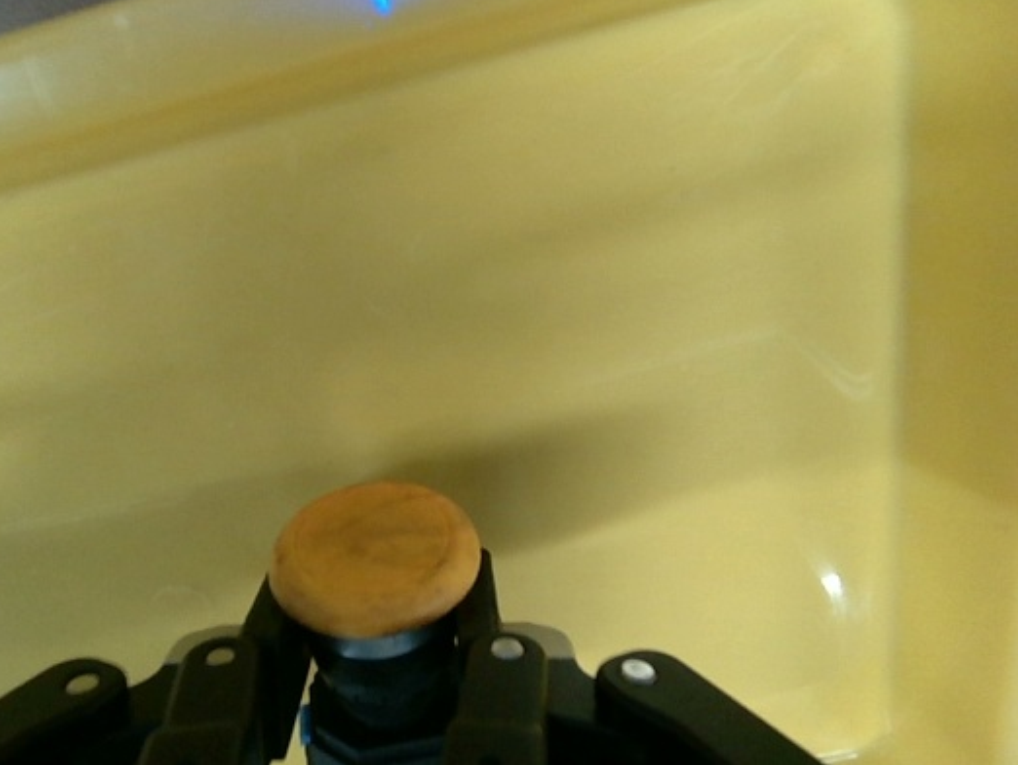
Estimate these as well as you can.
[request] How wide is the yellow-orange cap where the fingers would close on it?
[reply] Around 3.8 centimeters across.
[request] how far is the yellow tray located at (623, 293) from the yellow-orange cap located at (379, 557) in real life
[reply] Straight line: 6.9 centimeters.
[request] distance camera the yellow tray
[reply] The yellow tray sits about 15.1 centimeters away.
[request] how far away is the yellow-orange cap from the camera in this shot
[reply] Maybe 13.3 centimeters.
